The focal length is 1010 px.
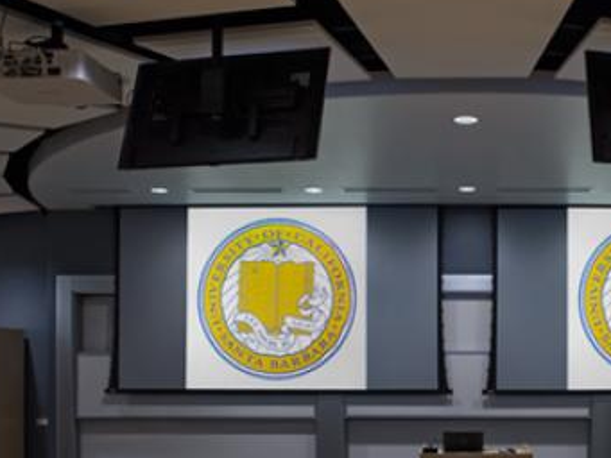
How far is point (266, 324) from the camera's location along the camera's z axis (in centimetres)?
1035

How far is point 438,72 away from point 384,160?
2.31m

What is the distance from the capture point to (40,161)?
798 centimetres

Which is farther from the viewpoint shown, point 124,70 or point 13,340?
point 13,340

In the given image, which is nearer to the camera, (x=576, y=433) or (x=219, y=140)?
(x=219, y=140)

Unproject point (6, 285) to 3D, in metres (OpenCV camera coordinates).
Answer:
(-3.14, 0.63, 11.42)

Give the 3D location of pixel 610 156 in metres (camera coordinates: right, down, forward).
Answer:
(1.27, -0.31, 4.16)

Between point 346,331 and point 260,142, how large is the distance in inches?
241

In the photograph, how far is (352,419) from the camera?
10.3 metres

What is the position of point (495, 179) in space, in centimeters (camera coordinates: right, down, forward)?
(159, -42, 843)

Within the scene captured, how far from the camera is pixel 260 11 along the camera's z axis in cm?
451

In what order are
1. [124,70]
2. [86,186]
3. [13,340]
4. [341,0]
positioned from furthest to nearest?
[13,340] > [86,186] > [124,70] > [341,0]

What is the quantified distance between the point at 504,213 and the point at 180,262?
3294 mm

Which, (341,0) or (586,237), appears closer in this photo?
(341,0)

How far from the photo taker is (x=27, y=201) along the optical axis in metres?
10.3

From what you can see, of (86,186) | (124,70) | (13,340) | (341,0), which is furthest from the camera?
(13,340)

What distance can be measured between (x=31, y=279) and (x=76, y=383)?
1.27 m

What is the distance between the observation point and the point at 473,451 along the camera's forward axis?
748 centimetres

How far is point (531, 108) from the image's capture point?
584 cm

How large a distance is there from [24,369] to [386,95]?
22.2ft

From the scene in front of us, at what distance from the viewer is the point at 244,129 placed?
4367 mm

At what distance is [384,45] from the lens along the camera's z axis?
486 cm

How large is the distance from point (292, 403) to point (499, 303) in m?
2.35
